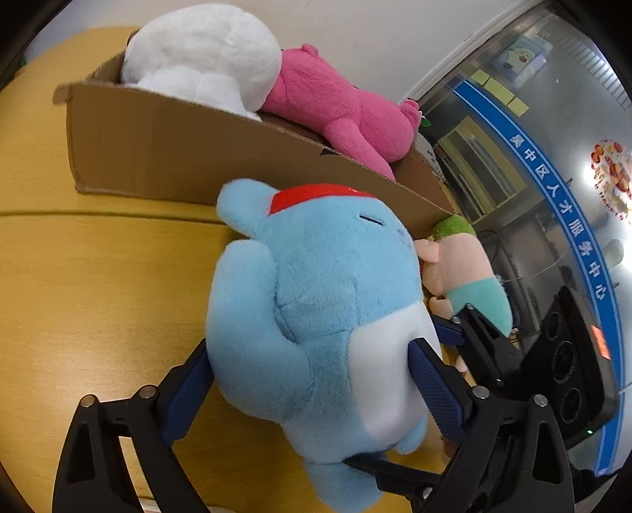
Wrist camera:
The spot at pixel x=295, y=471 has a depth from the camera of 12.7 centimetres.
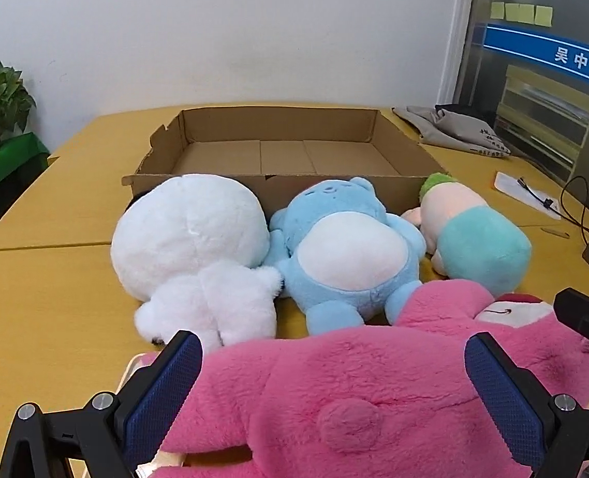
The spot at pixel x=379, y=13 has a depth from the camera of 88.1 centimetres.
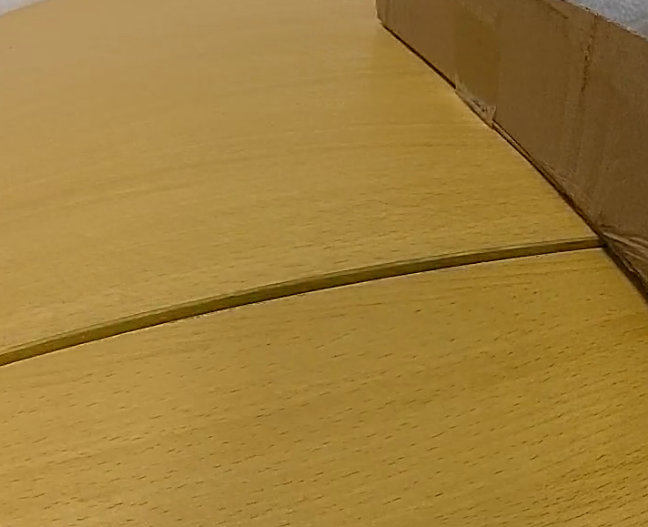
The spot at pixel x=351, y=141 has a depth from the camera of 24.6 centimetres.
